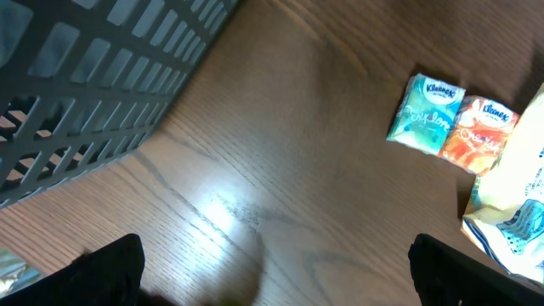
left or right of the jaws: the teal packet at (433, 98)
Options: right | left
right
gripper pushed 0.09 m where it points... still short of the green packet at (19, 275)?
Options: No | Yes
Yes
For the green packet at (19, 275), what's the left/right correction for the gripper?
Options: 0.33 m to the left | 0.33 m to the right
0.33 m to the left
How far is it, along the gripper's heading, from the fingertips to the teal packet at (433, 98)?
Options: 0.21 m | 0.14 m
0.21 m
How should the TCP move vertically in its camera image, up or down, to point straight at the green packet at (19, 275)?
Options: up | down
down
